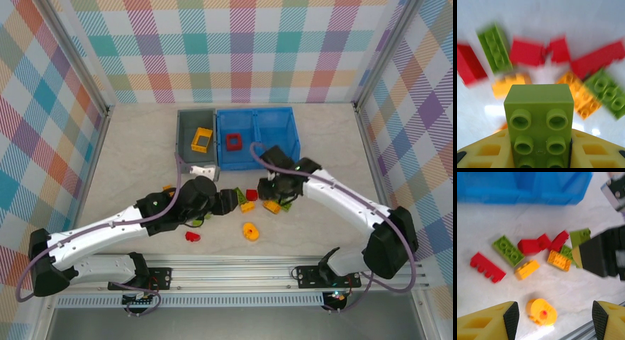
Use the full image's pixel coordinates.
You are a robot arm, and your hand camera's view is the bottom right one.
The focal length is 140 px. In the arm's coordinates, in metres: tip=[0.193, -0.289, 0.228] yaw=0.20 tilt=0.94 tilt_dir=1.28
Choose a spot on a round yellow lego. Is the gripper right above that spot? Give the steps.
Round yellow lego: at (541, 312)
Spot straight below the gripper: (495, 306)
Error right in the image: about 0.082 m
Error up in the image: about -0.012 m
Image right, in the arm's axes = (cos(yaw), sin(yaw)) = (cos(0.20), sin(0.20)) = (0.980, 0.199)
Image up, in the arm's axes = (-sin(yaw), cos(yaw)) = (-0.199, 0.980)
Move = error right * image right + error up * image up = 0.082 * (0.980, 0.199) + (-0.012) * (-0.199, 0.980) = (0.083, 0.005) m
Target = tip + move = (0.193, -0.289) + (0.083, 0.005) = (0.276, -0.284) m
Length of the move = sqrt(0.083^2 + 0.005^2) = 0.083 m
Lined up (within 0.02 m)? 0.083 >= 0.02, so no
